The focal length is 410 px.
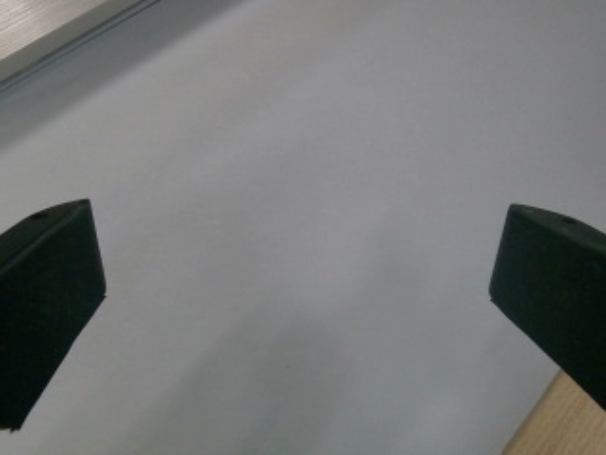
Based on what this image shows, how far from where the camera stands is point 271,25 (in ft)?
0.755

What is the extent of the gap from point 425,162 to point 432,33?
0.090 meters

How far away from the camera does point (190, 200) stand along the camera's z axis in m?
0.168

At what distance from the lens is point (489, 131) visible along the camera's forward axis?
0.189m

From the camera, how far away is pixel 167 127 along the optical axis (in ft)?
0.622

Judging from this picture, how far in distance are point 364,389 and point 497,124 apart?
133 millimetres

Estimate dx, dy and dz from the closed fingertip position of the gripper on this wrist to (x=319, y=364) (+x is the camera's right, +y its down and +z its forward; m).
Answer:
(0.009, 0.049, 0.027)

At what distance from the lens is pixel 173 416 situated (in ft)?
0.412

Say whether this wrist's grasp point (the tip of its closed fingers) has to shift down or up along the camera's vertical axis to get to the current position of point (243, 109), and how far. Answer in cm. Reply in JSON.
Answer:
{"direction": "up", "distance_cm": 5.2}

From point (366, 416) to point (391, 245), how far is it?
61mm

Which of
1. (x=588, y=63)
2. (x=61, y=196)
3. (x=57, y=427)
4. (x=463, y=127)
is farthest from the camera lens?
(x=588, y=63)

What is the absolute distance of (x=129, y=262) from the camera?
15.3cm

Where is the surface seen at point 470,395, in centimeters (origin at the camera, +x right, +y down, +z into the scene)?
(5.2, 5.2, 13.2)

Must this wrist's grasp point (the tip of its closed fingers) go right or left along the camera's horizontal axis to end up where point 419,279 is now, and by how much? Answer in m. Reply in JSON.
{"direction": "right", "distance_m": 0.046}

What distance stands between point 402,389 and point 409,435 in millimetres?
13

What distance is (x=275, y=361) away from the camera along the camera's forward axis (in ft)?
0.444

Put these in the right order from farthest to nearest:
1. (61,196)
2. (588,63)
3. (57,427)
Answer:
(588,63)
(61,196)
(57,427)

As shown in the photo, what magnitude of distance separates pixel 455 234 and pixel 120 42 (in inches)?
7.99

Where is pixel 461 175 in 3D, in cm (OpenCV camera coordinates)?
(6.5, -2.2, 17.6)

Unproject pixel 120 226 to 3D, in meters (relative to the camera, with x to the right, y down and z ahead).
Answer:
(-0.074, 0.000, 0.161)

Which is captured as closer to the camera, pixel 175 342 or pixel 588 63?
pixel 175 342

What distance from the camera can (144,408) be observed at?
0.415ft

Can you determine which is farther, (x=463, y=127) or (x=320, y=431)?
(x=463, y=127)

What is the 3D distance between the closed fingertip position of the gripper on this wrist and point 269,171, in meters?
0.072

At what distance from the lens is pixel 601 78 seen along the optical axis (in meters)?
0.207

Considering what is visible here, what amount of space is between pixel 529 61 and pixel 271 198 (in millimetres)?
150

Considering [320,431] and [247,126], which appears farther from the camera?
[247,126]
